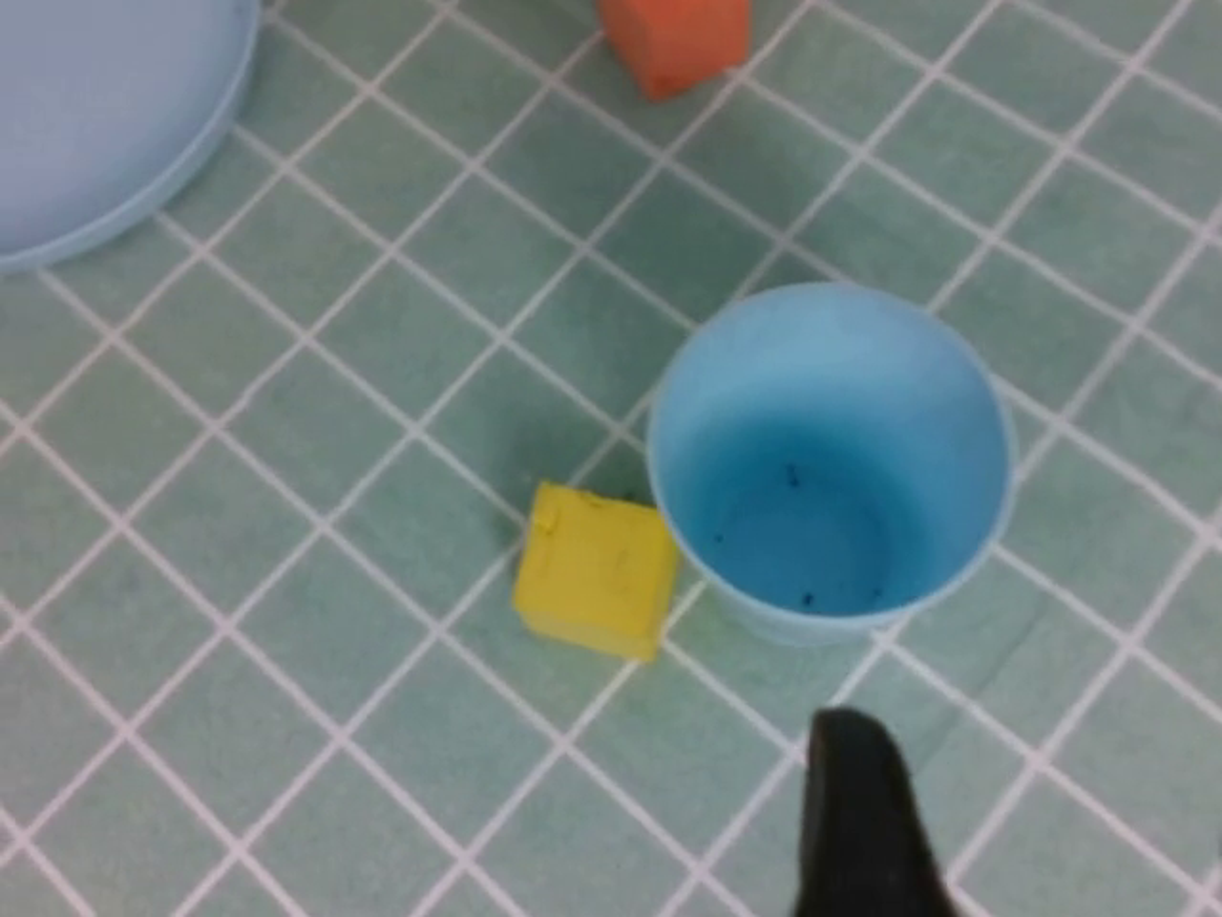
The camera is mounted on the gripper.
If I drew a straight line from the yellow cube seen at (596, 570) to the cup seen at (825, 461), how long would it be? Approx. 8.1 cm.
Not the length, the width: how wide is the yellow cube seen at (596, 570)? Approx. 4.4 cm.
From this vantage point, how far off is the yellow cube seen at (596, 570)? Approx. 32.2 cm.
